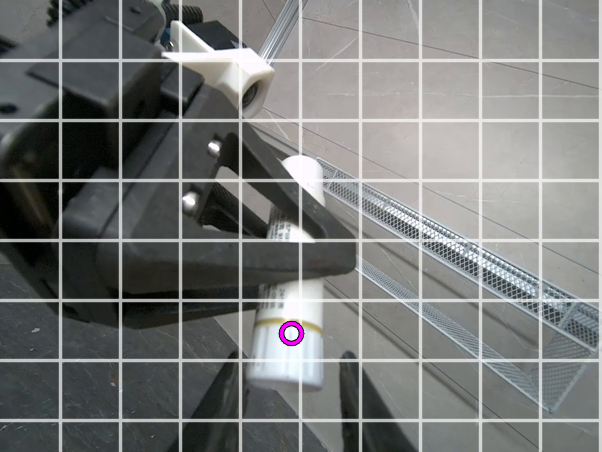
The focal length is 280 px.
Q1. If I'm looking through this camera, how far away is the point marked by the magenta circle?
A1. 0.090 metres

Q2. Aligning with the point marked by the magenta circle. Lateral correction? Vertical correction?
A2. Right 0.000 metres, then up 0.012 metres

